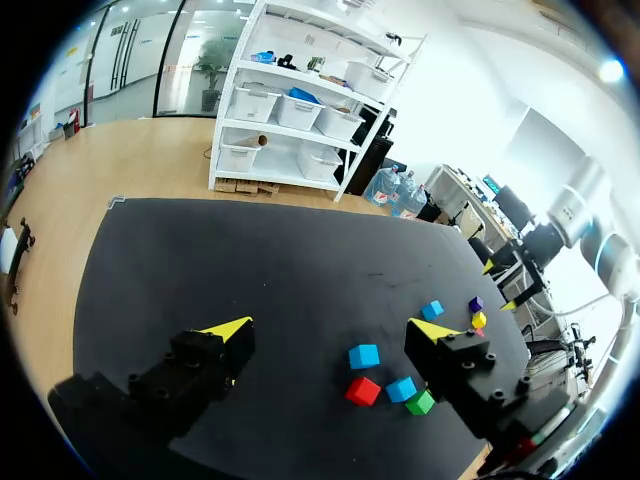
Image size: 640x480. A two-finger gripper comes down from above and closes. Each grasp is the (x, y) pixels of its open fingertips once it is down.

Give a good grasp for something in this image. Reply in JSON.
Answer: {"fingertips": [[391, 379], [402, 402]]}

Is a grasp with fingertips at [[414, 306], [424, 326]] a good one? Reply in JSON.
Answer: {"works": false, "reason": "misses"}

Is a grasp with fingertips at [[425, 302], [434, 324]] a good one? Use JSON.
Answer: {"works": true}

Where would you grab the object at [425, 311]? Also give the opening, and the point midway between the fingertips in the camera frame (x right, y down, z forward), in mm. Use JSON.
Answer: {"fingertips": [[423, 302], [435, 322]], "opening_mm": 52, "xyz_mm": [210, 143, 389]}

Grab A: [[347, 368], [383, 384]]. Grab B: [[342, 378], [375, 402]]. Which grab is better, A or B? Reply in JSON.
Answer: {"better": "B", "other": "slips"}

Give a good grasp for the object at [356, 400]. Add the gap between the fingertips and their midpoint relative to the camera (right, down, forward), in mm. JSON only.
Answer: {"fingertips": [[338, 406], [377, 379]], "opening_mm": 74, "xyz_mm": [40, 200, 230]}

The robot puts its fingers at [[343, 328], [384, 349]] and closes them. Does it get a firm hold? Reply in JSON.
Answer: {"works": false, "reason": "slips"}

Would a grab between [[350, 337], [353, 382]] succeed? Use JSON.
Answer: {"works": false, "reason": "blocked"}

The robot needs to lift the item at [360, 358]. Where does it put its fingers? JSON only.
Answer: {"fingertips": [[338, 344], [382, 363]]}

